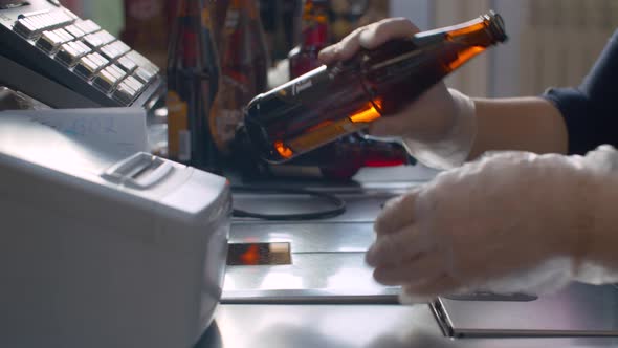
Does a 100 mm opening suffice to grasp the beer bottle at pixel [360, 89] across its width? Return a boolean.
true
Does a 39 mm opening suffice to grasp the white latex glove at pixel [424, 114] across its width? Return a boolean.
false
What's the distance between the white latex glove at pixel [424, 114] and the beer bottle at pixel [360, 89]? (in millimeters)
154 mm
